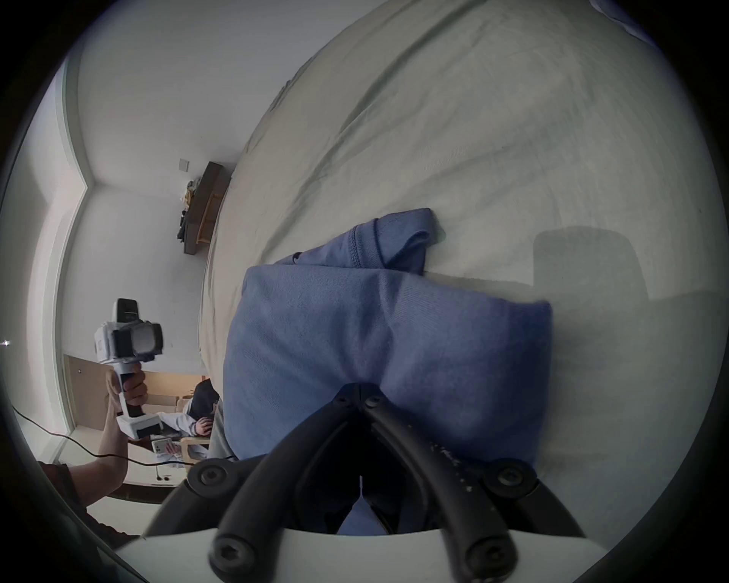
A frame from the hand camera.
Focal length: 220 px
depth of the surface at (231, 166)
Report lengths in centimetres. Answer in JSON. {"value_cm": 145.1}
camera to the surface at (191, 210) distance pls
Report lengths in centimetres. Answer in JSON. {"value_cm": 125.2}
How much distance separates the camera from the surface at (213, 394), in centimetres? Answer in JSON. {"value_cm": 120.4}
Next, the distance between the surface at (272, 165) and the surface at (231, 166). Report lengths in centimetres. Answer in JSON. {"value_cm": 172.1}
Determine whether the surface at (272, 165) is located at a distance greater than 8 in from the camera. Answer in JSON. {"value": true}
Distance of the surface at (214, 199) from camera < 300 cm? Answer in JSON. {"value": true}
